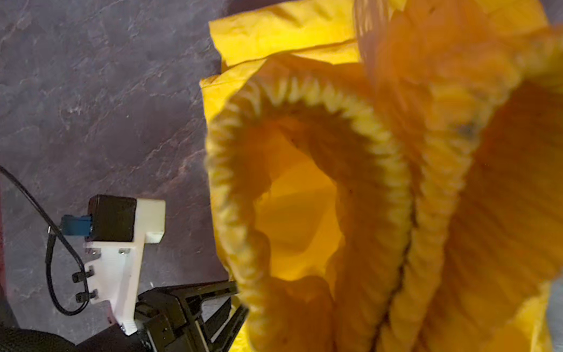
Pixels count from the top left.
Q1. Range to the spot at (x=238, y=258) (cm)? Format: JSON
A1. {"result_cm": 6.4}

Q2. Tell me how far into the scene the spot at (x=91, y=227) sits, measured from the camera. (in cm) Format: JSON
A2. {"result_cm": 28.1}

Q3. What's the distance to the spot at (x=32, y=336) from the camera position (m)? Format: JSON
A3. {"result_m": 0.227}

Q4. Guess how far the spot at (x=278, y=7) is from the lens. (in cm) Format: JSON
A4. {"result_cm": 32.2}

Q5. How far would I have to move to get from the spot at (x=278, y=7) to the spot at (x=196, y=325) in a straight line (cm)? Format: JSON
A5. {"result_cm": 25.0}

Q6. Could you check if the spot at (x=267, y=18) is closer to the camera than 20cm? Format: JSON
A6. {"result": false}

